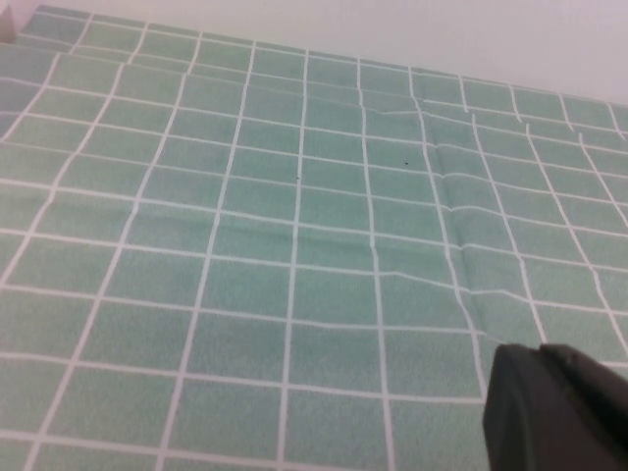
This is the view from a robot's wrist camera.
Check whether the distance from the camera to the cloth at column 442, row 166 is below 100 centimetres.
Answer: yes
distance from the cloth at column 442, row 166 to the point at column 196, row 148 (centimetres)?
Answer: Best guess: 20.3 centimetres.
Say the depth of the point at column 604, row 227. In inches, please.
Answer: Approximately 18.8 inches.
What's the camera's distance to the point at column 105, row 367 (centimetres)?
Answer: It's roughly 30.1 centimetres from the lens.
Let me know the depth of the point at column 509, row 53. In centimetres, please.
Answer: I'd say 63.1 centimetres.
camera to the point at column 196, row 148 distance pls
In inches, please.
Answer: Depth: 18.1 inches.
